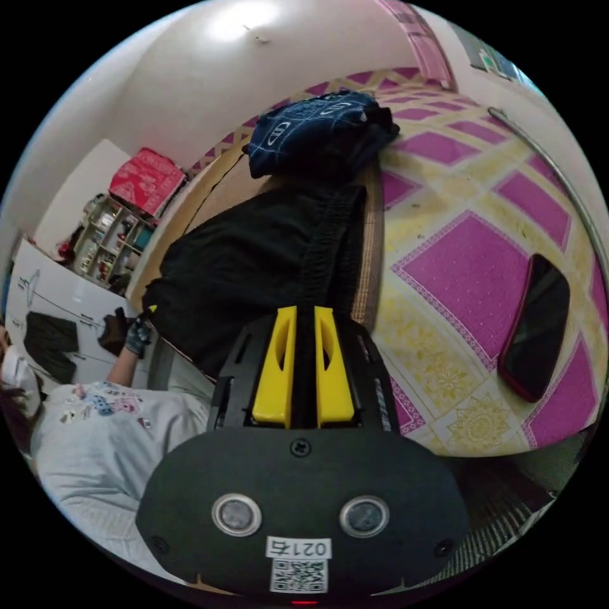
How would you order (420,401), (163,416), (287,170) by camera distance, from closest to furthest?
(420,401), (163,416), (287,170)

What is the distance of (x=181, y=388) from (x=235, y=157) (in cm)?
152.1

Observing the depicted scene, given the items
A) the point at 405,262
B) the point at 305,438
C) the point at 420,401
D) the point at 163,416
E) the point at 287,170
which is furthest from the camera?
the point at 287,170

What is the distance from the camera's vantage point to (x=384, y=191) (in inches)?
10.68

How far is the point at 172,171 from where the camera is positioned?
1699 mm

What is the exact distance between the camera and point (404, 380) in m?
0.172

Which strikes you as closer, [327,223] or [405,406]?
[405,406]

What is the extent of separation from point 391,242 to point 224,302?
318 mm

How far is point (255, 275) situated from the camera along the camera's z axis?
0.320 metres

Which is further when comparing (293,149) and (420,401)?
(293,149)

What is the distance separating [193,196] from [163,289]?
0.999 meters

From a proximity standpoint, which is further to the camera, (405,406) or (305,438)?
(405,406)

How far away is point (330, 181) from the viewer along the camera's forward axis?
0.307 metres

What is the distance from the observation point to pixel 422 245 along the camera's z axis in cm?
21.0

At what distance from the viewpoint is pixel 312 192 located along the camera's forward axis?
311 mm

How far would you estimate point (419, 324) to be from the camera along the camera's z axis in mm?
183

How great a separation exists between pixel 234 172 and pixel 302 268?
952 millimetres

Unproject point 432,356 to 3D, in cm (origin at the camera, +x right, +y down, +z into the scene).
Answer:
(14.0, 5.3, 16.4)

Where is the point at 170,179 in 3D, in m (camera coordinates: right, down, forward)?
(-1.975, -1.869, 1.729)

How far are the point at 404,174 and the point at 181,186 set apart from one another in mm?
3073

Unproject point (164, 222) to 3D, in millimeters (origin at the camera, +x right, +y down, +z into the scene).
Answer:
(-1632, -994, 1532)

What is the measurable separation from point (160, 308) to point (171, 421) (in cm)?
43.1

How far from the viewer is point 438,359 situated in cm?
16.0
